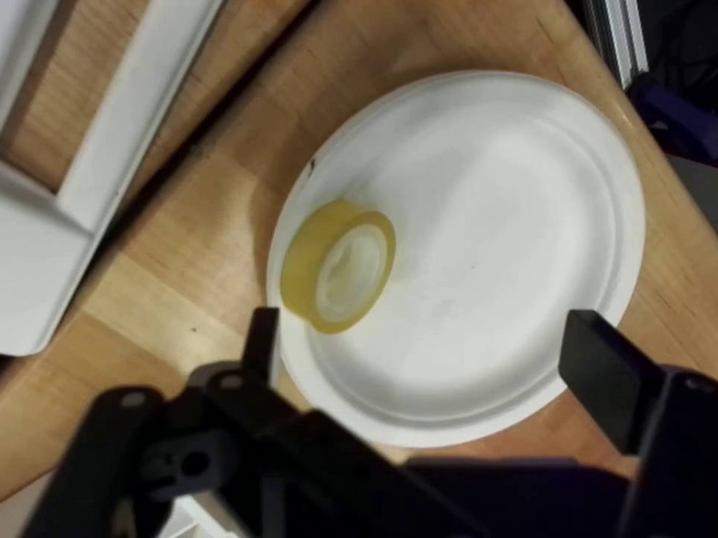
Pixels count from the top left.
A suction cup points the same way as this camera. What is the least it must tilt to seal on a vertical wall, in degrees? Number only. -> 61
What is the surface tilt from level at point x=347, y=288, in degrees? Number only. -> 28
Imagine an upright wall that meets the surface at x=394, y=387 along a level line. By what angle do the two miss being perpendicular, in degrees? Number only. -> 36
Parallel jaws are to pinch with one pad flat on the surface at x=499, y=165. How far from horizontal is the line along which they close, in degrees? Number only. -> 81
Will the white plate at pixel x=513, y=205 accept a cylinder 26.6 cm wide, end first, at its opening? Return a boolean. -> false
